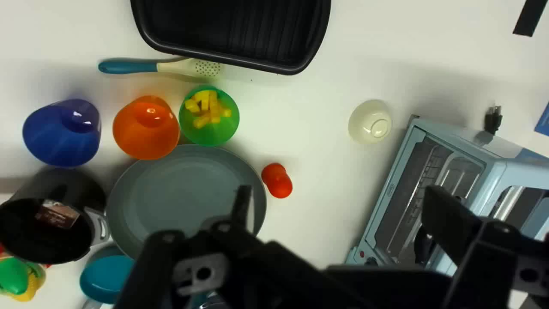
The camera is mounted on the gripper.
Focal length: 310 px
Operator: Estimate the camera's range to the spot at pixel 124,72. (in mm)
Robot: 416 mm
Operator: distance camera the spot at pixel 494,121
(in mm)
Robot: 629 mm
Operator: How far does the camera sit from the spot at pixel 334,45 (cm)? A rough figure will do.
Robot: 49 cm
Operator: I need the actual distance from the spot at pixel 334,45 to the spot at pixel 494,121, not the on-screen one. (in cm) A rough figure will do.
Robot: 39 cm
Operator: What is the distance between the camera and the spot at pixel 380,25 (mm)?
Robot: 491 mm
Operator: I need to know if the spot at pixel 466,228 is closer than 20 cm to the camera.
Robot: yes
